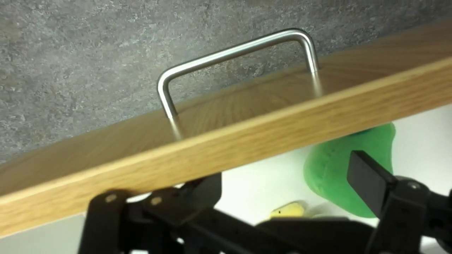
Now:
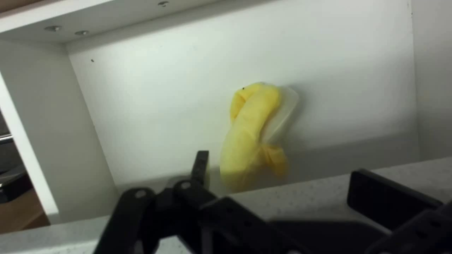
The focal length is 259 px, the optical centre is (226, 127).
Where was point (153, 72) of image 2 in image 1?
hidden
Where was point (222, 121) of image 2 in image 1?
hidden
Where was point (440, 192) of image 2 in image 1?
on the gripper
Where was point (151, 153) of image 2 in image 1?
out of view
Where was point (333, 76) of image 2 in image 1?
hidden
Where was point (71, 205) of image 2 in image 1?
out of view
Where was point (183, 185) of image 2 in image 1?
on the gripper
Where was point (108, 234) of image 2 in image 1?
on the gripper
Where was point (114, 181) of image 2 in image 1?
out of view
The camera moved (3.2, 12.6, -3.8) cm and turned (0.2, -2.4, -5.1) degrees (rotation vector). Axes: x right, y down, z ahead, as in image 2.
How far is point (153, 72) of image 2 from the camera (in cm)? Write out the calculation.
Match in image 1: hidden, so can't triangulate
Depth by eye ≈ 29.0 cm
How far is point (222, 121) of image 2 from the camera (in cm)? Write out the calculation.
Match in image 1: hidden, so can't triangulate
Depth by eye ≈ 29.9 cm
